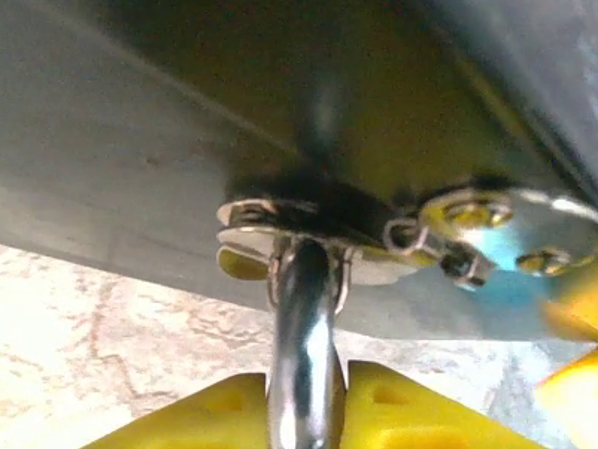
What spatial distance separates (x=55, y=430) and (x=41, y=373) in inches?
0.55

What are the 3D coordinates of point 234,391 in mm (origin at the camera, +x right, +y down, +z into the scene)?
(-9, 23, 84)

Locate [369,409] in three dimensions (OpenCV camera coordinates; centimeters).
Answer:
(0.9, 2.4, 7.8)

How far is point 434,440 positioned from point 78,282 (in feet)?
0.299

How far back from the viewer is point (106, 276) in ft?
0.455

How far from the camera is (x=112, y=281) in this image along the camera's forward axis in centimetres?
14.0

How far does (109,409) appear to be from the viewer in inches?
5.61

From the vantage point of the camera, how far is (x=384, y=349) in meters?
0.236

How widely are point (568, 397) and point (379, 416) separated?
9.7cm

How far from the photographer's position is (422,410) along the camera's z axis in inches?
3.06

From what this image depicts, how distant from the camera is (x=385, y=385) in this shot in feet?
0.278

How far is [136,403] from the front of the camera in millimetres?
148

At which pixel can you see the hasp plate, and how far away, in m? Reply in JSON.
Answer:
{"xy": [300, 220], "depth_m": 0.074}

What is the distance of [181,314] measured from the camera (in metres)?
0.157
